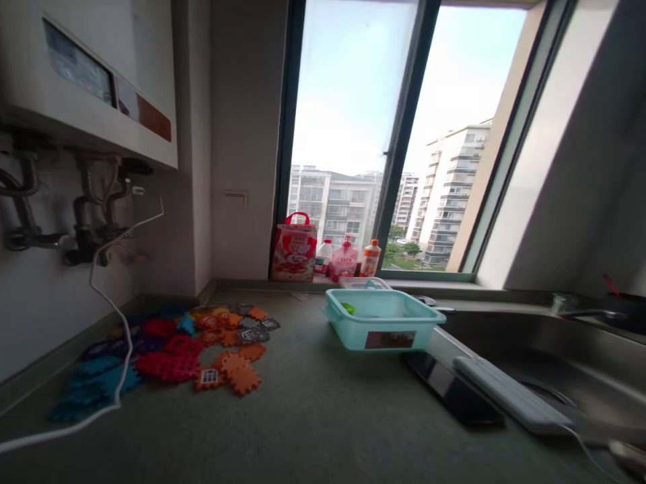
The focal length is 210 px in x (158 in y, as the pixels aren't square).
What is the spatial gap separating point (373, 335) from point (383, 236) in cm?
55.9

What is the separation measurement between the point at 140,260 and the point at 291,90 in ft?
2.972

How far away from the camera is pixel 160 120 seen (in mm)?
351

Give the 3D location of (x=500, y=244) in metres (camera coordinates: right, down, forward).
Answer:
(0.701, 0.012, 1.053)

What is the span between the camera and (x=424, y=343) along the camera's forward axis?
1.900 ft

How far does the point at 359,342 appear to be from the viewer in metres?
0.518

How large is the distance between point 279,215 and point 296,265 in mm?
291

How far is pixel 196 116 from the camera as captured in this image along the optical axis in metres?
0.473

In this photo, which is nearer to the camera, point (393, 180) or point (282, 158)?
point (282, 158)

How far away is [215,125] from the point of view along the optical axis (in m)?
0.595

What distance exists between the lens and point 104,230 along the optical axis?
1.220 ft

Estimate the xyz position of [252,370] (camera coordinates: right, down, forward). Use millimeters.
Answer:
(-138, 333, 390)

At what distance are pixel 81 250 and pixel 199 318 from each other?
0.354 metres

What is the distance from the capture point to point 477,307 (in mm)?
920

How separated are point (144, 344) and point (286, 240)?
525mm

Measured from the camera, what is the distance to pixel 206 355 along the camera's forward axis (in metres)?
0.406

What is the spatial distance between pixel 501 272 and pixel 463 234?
10.55 inches

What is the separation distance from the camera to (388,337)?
1.761 ft

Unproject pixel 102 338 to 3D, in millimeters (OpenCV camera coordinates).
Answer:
(-519, 309, 390)

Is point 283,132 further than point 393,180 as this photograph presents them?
No
